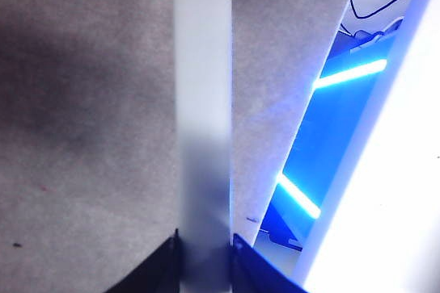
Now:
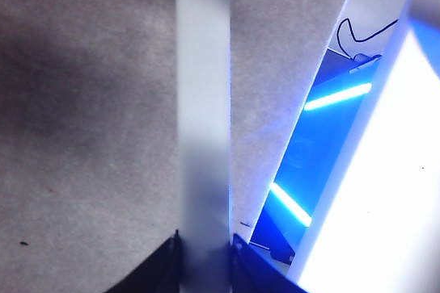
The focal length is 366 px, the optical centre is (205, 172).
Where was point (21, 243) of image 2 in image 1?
[14, 245]
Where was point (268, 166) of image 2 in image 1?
[275, 159]
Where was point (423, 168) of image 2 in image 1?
[438, 157]
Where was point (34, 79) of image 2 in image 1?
[19, 69]
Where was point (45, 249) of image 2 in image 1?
[40, 251]
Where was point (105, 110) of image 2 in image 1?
[99, 101]
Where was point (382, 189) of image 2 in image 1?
[395, 179]
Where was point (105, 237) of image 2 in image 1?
[103, 237]
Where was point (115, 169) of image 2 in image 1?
[111, 165]
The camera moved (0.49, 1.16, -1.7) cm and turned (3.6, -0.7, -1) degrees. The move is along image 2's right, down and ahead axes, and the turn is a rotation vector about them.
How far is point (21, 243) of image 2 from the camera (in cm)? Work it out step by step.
Same point in image 1: (14, 245)
Lens distortion: small
Without the rotation = (14, 245) rotated by (-3.6, 0.7, 1) degrees = (16, 265)
Shift in y = 265 − 243 = 22 px
Pixels from centre = 265 − 172 = 93 px
Depth = (focal length × move down − pixels from centre × move ahead) ÷ shift = (366 × 1.16 − 93 × (-1.7)) ÷ 22 = (424.56 − (-158.1)) ÷ 22 = 582.66 ÷ 22 = 26.5 cm
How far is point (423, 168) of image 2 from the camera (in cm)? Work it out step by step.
Same point in image 1: (438, 157)
Lens distortion: small
Without the rotation = (438, 157) rotated by (-3.6, 0.7, 1) degrees = (444, 184)
Shift in x = 444 − 423 = 21 px
Pixels from centre = 444 − 205 = 239 px
Depth = (focal length × move right − pixels from centre × move ahead) ÷ shift = (366 × 0.49 − 239 × (-1.7)) ÷ 21 = (179.34 − (-406.3)) ÷ 21 = 585.64 ÷ 21 = 27.9 cm
